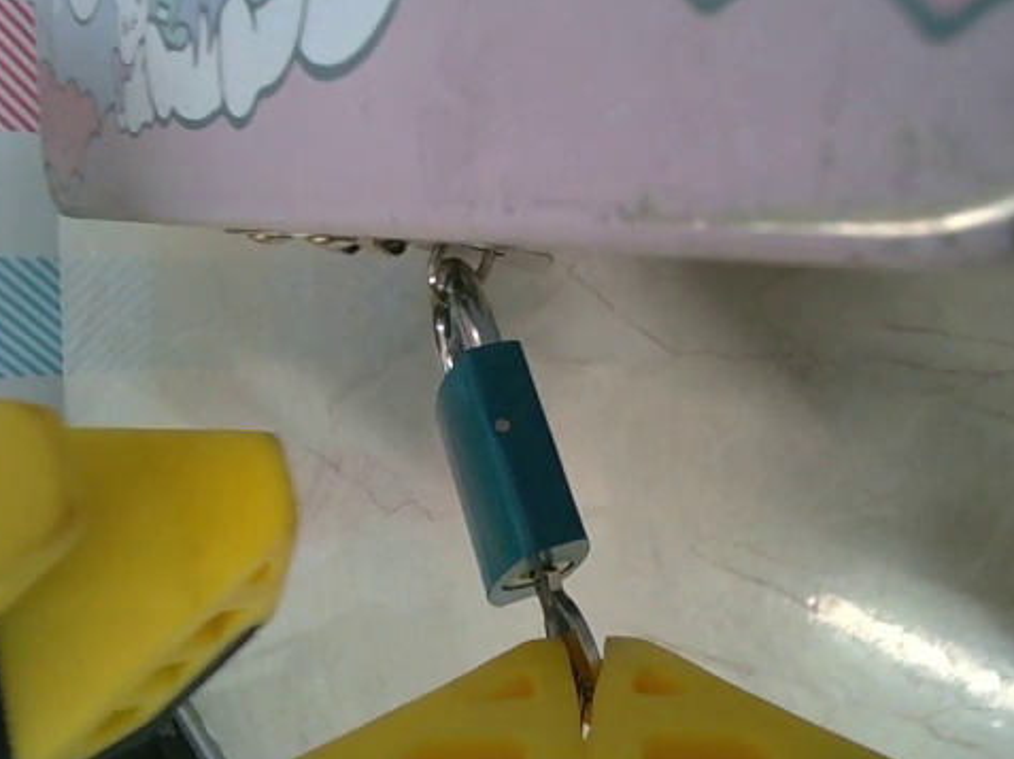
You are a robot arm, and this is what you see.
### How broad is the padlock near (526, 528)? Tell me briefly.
roughly 12 mm

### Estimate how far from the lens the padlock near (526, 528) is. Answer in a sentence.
It's roughly 86 mm from the lens.

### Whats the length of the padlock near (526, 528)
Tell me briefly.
Looks like 39 mm.

